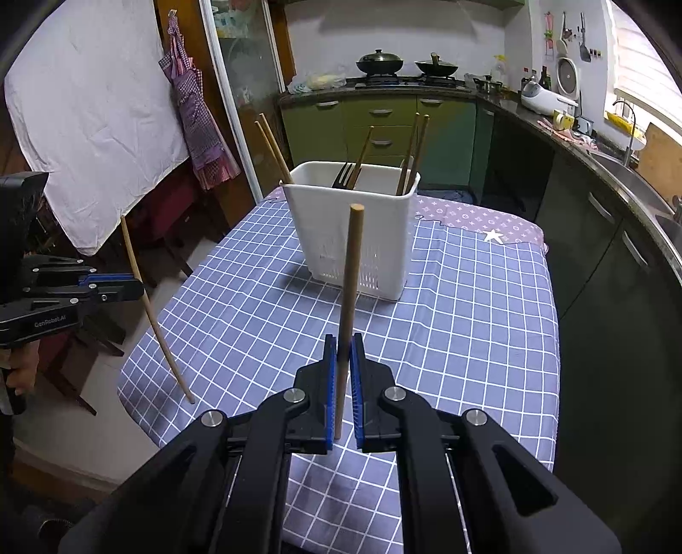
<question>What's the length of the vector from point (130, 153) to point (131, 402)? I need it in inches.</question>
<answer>About 39.9in.</answer>
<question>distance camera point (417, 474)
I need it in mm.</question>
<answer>About 47mm.</answer>
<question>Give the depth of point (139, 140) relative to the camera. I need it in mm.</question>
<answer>About 760mm.</answer>
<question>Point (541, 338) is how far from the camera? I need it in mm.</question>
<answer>About 263mm.</answer>
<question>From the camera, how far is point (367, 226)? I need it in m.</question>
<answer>About 0.261m.</answer>
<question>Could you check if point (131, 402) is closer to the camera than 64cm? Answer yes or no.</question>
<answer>Yes.</answer>
